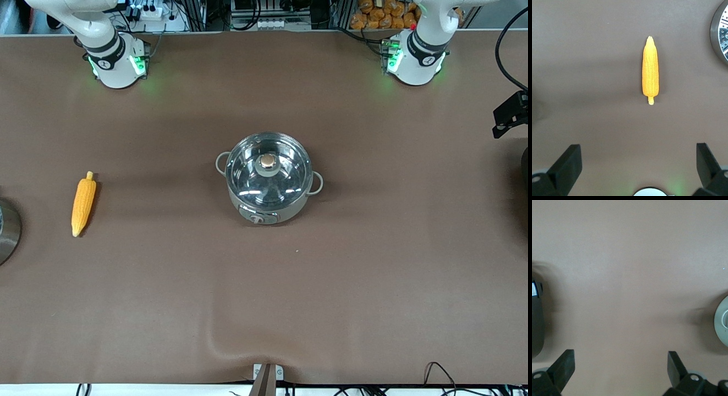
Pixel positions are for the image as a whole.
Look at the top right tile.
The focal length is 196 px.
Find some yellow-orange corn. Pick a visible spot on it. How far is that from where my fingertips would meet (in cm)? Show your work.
Where the fingertips would meet: at (639, 146), depth ≈ 16.4 cm
Yellow-orange corn: at (651, 72), depth ≈ 57.1 cm
Ahead = object depth − fingertip depth = 57.1 − 16.4 = 40.7 cm
Right of the fingertips ≈ 0.8 cm
Down from the fingertips ≈ -6.9 cm
Straight-line distance = √(ahead² + right² + down²) = √(40.7² + 0.8² + (-6.9)²) = 41.3 cm
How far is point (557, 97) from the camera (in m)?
0.637
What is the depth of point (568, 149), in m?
0.142
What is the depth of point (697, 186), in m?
0.703
